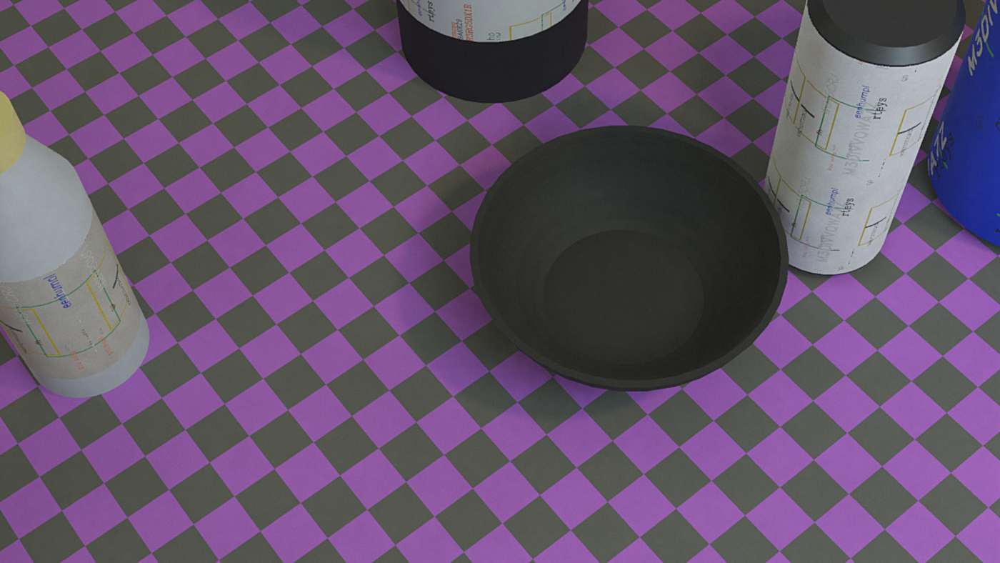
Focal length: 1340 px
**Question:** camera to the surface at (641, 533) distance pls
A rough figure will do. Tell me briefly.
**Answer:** The surface at (641, 533) sits about 49 cm away.

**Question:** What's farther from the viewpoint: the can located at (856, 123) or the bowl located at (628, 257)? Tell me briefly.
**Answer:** the bowl

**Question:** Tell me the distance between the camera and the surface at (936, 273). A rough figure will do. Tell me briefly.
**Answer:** 55 cm, roughly.

